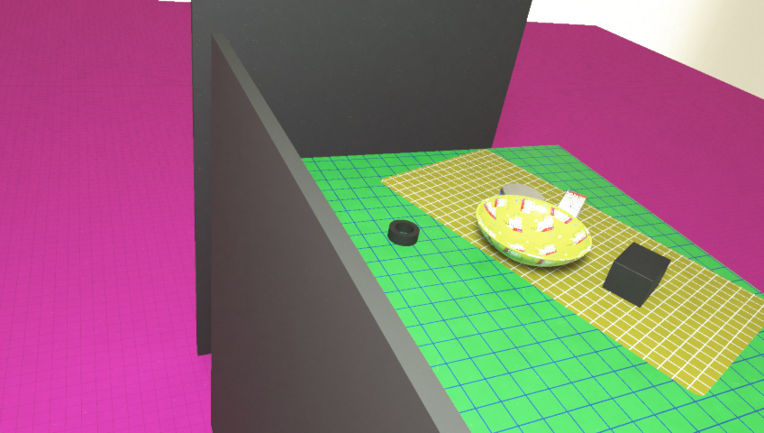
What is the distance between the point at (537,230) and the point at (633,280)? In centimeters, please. 19
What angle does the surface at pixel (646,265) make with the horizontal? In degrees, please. 0
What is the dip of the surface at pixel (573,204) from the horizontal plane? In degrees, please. 0
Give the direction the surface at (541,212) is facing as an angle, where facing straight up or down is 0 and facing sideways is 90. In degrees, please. 50
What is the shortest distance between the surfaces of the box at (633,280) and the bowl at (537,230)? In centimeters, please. 4
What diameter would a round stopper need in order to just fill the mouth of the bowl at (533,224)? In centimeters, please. 19
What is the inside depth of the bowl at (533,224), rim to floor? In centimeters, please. 5
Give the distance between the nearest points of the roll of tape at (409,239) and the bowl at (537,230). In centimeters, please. 10
